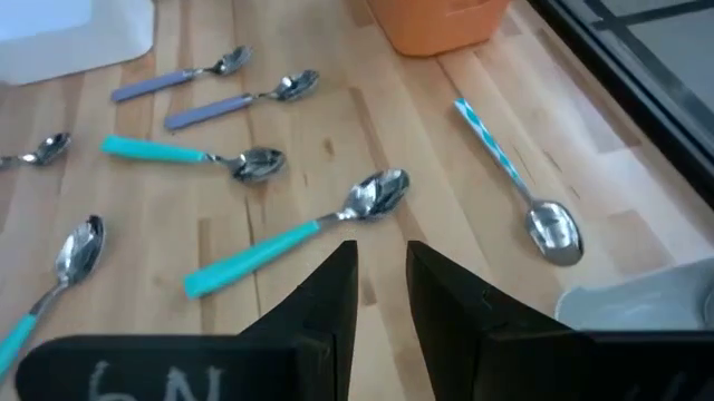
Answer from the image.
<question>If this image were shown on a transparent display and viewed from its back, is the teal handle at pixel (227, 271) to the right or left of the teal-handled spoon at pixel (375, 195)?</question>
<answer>right</answer>
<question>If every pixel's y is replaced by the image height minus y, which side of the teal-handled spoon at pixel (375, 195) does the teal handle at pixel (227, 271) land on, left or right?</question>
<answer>left</answer>
